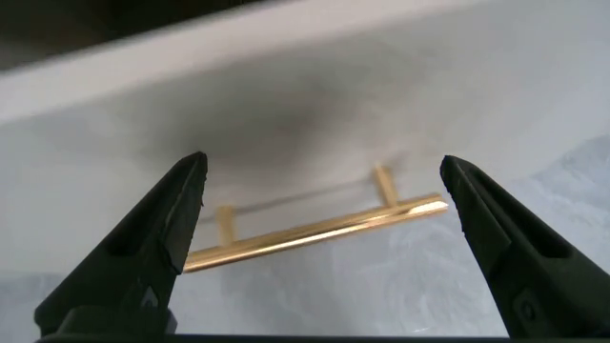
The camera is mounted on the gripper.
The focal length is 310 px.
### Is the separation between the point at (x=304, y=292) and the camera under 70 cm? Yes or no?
Yes.

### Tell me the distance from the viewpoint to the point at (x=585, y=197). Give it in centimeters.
Depth: 55.3 cm.

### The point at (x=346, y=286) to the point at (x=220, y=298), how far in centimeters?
Roughly 23.7 cm.

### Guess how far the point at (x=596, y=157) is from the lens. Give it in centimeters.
It's roughly 57.3 cm from the lens.

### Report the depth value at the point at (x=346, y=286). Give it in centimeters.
Maybe 55.9 cm.

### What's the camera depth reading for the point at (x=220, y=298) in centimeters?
It's 58.5 cm away.

